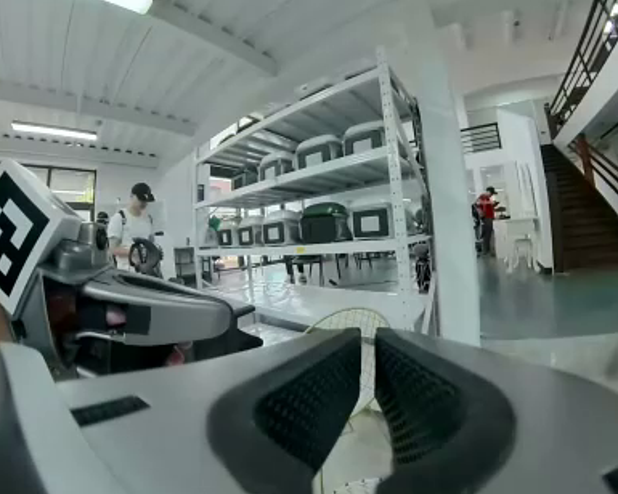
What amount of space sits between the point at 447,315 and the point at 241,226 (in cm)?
165.0

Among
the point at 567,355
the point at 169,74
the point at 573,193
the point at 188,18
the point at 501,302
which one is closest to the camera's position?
the point at 567,355

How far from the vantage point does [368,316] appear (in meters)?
1.191

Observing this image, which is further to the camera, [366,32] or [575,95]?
[575,95]

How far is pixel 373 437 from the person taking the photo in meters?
1.099

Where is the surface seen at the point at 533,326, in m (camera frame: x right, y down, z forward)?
(1.479, 0.616, 1.187)

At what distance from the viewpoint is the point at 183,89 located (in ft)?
8.350

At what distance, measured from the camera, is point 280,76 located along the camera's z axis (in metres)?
2.155

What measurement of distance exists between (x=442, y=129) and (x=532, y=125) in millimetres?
2321

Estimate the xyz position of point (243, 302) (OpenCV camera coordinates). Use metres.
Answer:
(-0.472, 0.394, 1.770)

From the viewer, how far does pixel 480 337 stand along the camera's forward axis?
129.5 centimetres

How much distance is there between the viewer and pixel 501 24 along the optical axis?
333.5 centimetres

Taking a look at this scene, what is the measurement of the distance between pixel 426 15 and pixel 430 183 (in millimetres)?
1276

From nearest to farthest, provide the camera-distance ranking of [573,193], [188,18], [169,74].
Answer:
[188,18] < [169,74] < [573,193]

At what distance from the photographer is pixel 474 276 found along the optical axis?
1157mm

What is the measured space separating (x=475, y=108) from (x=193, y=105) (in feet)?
25.116

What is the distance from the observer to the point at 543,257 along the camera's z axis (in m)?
2.165

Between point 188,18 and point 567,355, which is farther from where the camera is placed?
point 188,18

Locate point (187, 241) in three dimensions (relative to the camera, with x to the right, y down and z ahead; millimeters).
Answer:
(-2593, -75, 5142)

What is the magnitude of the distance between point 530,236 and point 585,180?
2.535 meters

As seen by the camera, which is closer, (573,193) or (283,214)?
(283,214)

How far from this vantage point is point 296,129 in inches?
65.59

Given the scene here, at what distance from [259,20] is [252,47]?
1.154 feet
